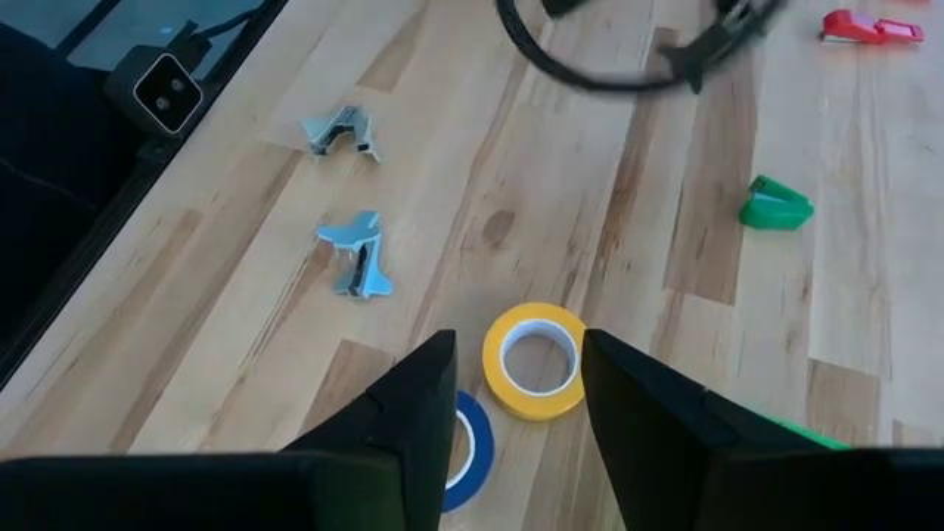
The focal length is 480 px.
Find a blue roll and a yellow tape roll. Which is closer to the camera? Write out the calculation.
Blue roll: pixel (472, 441), depth ≈ 24.5 cm
Yellow tape roll: pixel (537, 359), depth ≈ 28.2 cm
Depths: 24.5 < 28.2
Closer: blue roll
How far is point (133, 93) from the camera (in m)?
0.316
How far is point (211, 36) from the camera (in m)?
0.378
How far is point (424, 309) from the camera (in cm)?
29.9
